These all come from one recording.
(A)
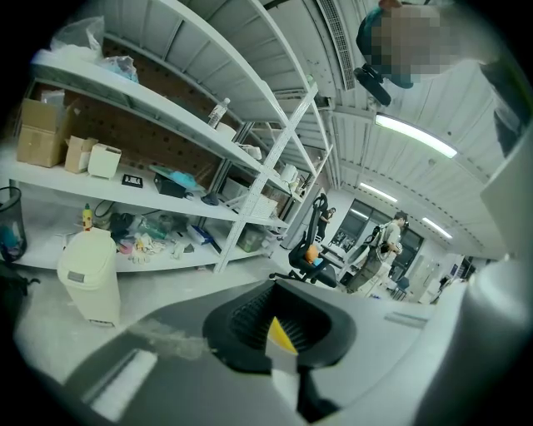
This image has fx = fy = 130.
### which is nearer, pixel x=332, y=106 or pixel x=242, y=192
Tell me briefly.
Pixel x=242, y=192 is in front.

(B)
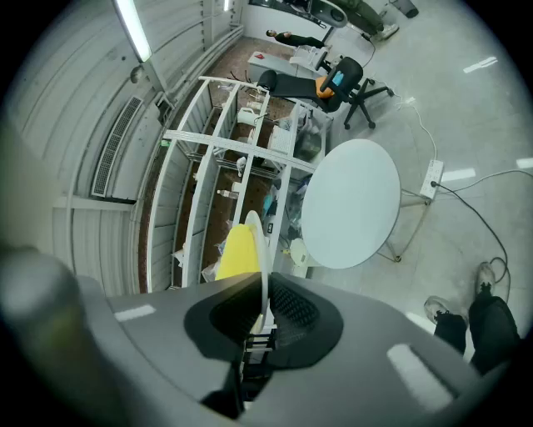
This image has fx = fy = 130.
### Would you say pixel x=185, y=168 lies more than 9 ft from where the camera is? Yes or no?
No.

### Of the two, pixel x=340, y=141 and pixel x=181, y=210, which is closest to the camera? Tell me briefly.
It's pixel x=340, y=141.

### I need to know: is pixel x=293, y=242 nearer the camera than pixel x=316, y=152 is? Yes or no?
Yes.

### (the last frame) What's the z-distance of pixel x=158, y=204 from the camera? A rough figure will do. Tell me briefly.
I'd say 3 ft.

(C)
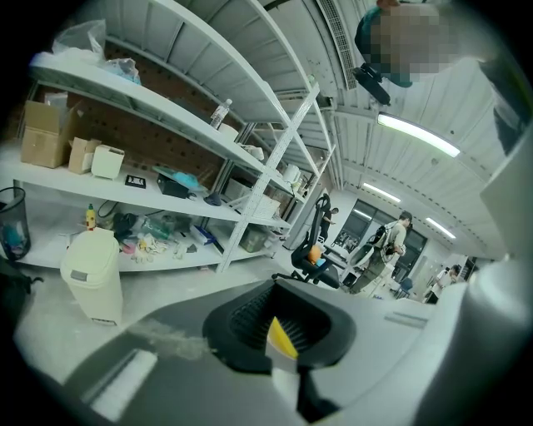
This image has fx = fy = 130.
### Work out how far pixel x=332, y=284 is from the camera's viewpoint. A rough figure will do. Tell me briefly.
It's about 3 ft away.

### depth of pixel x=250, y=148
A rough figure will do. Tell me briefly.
Roughly 3 ft from the viewpoint.

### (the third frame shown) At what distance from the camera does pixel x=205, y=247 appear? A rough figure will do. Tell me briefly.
Roughly 3 ft from the viewpoint.

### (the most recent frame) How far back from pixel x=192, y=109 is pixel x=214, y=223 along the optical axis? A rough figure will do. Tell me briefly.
Pixel x=214, y=223 is 3 ft farther back.

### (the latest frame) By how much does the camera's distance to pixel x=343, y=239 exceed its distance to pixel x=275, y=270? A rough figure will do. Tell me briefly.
Estimated 10 ft.

